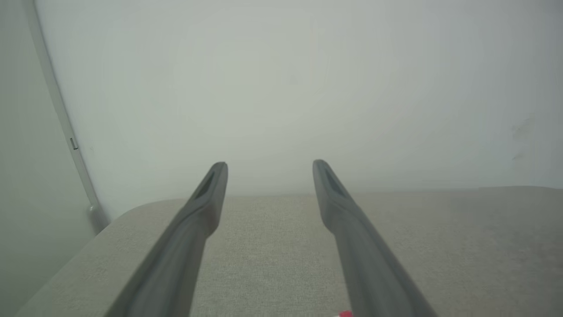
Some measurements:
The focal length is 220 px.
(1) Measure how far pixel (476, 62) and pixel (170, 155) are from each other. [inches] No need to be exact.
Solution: 35
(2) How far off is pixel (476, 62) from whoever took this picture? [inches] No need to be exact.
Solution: 22
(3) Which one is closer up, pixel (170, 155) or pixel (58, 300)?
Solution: pixel (58, 300)
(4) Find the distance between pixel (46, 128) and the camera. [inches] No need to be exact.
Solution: 21
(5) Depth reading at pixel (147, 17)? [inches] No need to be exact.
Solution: 20
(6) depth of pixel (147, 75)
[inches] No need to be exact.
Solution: 22
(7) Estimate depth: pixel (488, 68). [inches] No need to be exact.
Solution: 23
